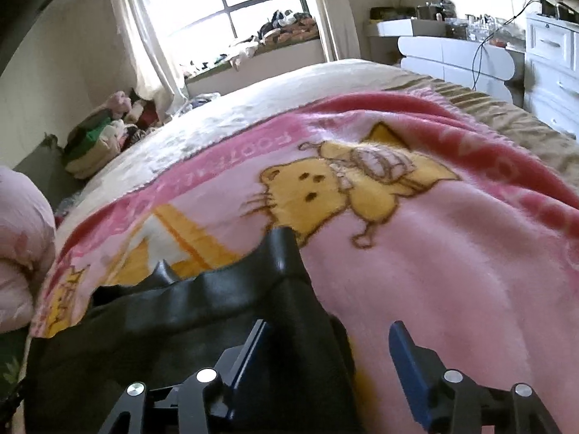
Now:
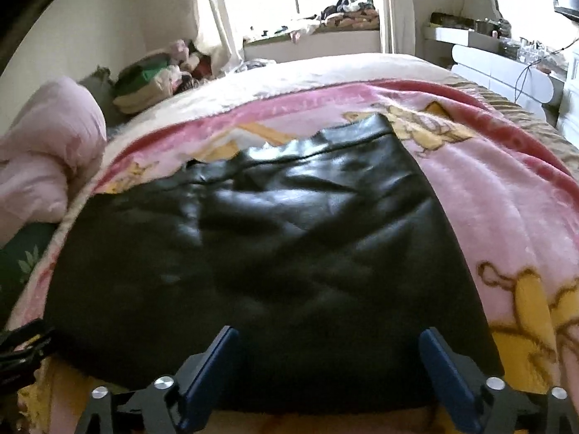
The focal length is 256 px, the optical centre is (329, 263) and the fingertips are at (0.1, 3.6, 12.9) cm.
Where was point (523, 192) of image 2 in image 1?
[528, 278]
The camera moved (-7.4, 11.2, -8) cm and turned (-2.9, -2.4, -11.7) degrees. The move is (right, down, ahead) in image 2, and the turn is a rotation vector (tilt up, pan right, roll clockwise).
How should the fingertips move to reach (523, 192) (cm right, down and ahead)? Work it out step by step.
In image 1: (528, 278)
Lens distortion: too large to triangulate
Depth by eye: about 21.6 cm
Right of the camera: about 21.6 cm
Down from the camera: about -8.0 cm
Offset = (right, down, depth) - fingertips = (21.6, -8.0, 21.6) - (0.1, 3.6, 12.9) = (21.5, -11.6, 8.7) cm
Is that point where the fingertips would close? no
